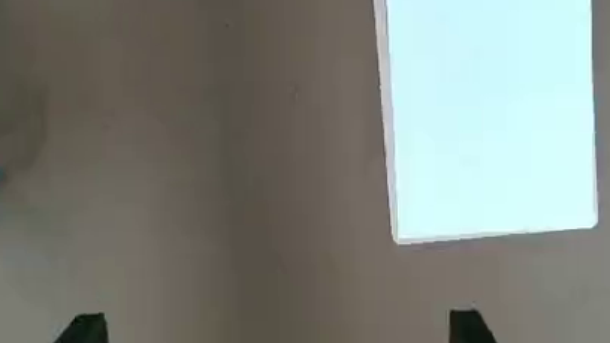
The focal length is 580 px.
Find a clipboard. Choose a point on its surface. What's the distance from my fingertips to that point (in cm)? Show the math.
Where the fingertips would meet: pixel (284, 315), depth ≈ 15.6 cm
Clipboard: pixel (482, 20), depth ≈ 60.3 cm
Ahead = object depth − fingertip depth = 60.3 − 15.6 = 44.7 cm
Right of the fingertips ≈ 18.2 cm
Down from the fingertips ≈ -15.0 cm
Distance = √(ahead² + right² + down²) = √(44.7² + 18.2² + (-15.0)²) = 50.5 cm
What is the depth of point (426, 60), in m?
0.61
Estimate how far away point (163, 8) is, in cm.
60.1
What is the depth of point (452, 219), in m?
0.62
